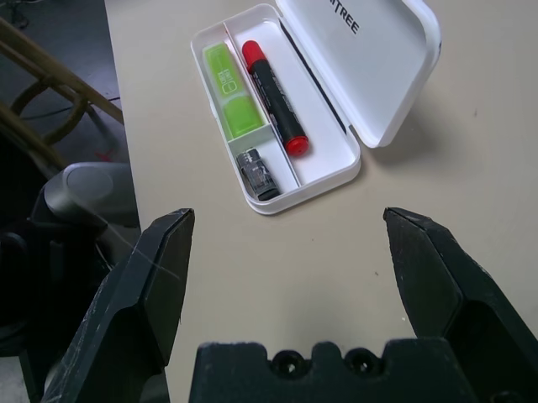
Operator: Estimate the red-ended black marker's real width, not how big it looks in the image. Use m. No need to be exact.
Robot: 0.02
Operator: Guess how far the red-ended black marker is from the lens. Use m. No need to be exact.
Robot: 0.24
